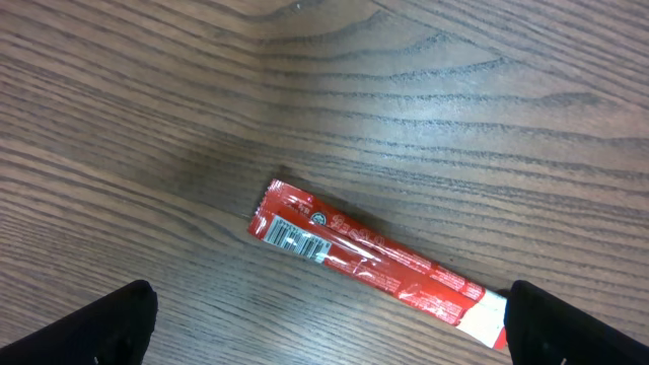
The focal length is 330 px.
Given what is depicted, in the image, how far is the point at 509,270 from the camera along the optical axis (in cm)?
18.2

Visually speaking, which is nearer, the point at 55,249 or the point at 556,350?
the point at 556,350

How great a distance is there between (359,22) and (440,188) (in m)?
0.093

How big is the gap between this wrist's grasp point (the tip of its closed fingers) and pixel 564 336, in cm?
5.8

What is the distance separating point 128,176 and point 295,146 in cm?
9.0

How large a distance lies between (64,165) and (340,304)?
0.544ft

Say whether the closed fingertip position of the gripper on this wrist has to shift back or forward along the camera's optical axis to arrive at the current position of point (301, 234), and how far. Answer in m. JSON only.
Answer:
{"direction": "forward", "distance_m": 0.074}

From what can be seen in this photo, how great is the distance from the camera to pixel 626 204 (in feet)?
0.575

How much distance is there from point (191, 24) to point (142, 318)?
0.135m

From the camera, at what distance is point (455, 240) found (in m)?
0.179

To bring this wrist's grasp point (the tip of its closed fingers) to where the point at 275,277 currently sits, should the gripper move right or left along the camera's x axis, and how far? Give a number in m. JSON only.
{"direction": "left", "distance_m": 0.027}

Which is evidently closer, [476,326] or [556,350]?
[556,350]

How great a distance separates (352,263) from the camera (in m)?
0.172

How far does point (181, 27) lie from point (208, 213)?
94mm

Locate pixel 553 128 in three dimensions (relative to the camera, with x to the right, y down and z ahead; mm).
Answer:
(117, -28, 168)

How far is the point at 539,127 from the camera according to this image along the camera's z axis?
167mm

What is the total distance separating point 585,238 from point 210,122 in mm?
211

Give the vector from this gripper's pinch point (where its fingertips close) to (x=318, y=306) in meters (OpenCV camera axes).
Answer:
(-0.003, 0.036, 0.091)

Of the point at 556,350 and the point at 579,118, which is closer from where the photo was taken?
the point at 556,350

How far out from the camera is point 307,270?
0.182m

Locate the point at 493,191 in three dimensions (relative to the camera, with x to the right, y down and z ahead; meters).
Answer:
(0.089, 0.004, 0.174)

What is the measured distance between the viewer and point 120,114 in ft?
0.546

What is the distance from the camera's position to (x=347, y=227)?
6.64 inches

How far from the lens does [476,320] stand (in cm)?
17.8

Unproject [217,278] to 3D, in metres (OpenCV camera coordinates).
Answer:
(-0.060, 0.053, 0.183)

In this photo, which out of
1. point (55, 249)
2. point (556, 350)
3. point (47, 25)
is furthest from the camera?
point (55, 249)

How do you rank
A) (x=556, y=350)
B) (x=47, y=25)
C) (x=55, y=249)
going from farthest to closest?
(x=55, y=249), (x=47, y=25), (x=556, y=350)
